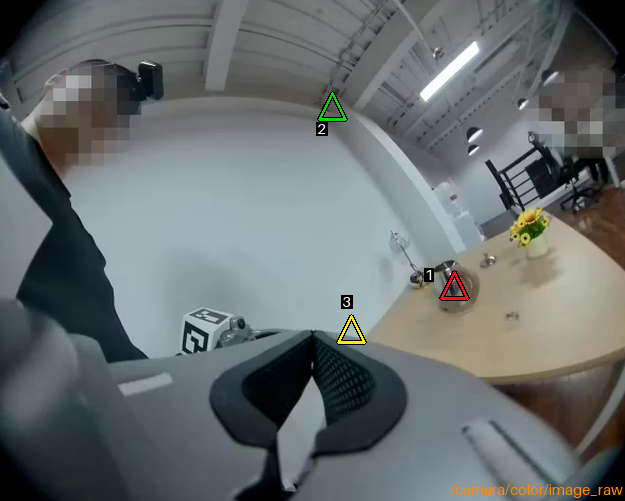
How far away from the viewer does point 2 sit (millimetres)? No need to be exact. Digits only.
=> 1570
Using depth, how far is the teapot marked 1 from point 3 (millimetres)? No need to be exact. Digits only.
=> 497
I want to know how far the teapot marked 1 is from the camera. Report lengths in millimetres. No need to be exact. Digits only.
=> 465
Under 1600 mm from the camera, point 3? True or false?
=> True.
